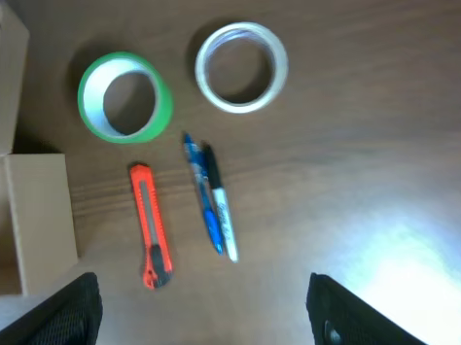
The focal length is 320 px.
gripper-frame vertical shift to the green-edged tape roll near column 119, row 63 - up 4cm
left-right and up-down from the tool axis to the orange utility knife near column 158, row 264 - left 6cm; down 18cm
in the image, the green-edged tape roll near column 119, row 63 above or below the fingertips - above
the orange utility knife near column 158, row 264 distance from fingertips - 29cm
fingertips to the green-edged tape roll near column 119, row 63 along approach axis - 28cm
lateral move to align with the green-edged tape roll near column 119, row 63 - left 9cm
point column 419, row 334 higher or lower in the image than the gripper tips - lower
